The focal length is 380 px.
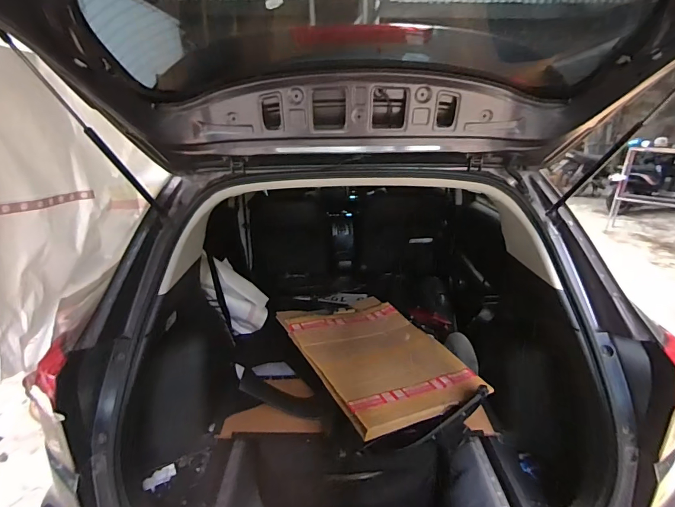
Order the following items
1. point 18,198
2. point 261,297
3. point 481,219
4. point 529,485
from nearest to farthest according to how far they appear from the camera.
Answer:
point 18,198 < point 529,485 < point 261,297 < point 481,219

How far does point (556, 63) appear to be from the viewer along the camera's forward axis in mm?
886

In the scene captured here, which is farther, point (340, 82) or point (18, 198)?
point (340, 82)

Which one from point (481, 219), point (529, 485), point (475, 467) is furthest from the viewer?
point (481, 219)

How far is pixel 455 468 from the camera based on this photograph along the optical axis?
1.256 metres

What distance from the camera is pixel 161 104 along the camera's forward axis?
3.076ft

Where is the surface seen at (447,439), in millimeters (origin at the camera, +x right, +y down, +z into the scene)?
(367, 618, 1271)

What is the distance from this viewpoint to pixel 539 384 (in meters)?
1.160

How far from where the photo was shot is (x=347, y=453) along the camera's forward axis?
1.220m

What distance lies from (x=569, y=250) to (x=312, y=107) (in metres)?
0.808

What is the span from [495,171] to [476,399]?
69.7cm

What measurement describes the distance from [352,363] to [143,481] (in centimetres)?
73.8

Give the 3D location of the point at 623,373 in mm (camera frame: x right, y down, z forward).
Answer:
(684, 287, 916)

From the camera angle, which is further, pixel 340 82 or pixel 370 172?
pixel 370 172

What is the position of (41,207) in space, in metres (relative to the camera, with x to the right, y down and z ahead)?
(-0.608, -0.095, 0.786)

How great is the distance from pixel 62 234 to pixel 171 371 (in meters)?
0.632

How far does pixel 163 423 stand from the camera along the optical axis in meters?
1.266

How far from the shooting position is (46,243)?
815 millimetres

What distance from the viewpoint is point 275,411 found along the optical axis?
141.8cm

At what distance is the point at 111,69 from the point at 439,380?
1.250m

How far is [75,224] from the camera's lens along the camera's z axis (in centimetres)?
89.6

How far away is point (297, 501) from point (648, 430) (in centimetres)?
96.2

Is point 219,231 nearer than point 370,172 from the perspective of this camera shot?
No
